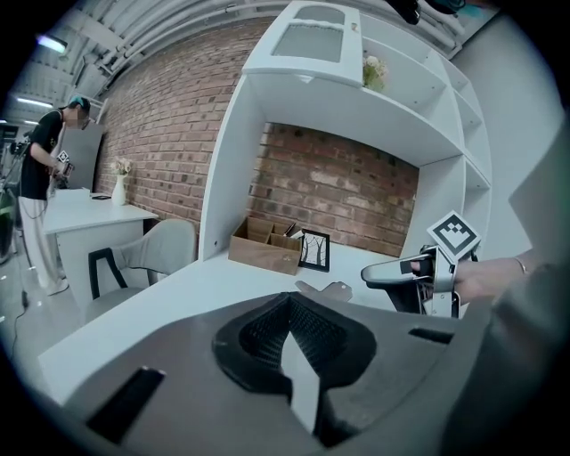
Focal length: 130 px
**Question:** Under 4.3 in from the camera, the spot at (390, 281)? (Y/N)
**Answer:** N

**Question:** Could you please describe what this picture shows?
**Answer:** A wide-angle view from a gripper shows a white desk with shelves against a brick wall, with a wooden box and a small frame on the desk, another gripper held by an arm on the right, and a person standing by a table on the left.

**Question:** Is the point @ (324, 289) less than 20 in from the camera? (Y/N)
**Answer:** Y

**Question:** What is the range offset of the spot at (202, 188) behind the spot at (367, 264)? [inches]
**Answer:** 4.1 in

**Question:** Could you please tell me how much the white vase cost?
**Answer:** I can't tell its price from the photo.

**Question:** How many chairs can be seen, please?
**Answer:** One chair.

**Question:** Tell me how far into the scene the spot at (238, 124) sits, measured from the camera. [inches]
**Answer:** 11.5 in

